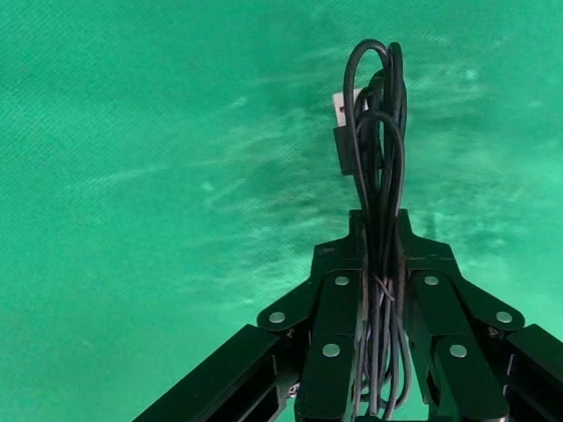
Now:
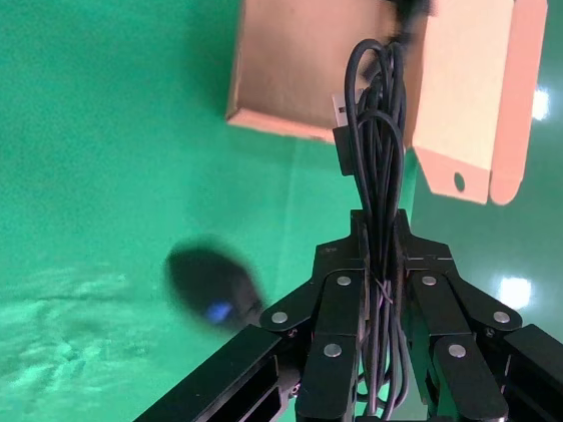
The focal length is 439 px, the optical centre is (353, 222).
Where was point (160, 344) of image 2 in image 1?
[544, 229]
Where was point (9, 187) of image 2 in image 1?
out of view
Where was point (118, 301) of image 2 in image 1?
[473, 124]
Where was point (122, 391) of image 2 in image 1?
hidden
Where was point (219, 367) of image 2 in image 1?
on the gripper
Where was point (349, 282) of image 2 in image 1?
on the gripper
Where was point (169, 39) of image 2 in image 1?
out of view
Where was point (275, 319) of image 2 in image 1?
on the gripper
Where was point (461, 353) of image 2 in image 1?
on the gripper
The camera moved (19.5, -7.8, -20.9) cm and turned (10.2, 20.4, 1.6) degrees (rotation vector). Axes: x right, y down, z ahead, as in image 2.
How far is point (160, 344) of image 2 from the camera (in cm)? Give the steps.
Match in image 1: (544, 229)
Lens distortion: small
Without the rotation = (544, 229) rotated by (-10.2, -20.4, -1.6) degrees = (379, 302)
Disparity in x = 379 − 160 = 219 px
Pixels from centre = 379 − 353 = 26 px
Depth = (focal length × move right − pixels from centre × move ahead) ÷ disparity = (439 × 19.5 − 26 × (-20.9)) ÷ 219 = (8560.5 − (-543.4)) ÷ 219 = 9103.9 ÷ 219 = 41.6 cm
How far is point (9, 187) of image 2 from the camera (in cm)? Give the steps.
Match in image 1: out of view, so can't triangulate
Estimated depth ≈ 35.0 cm
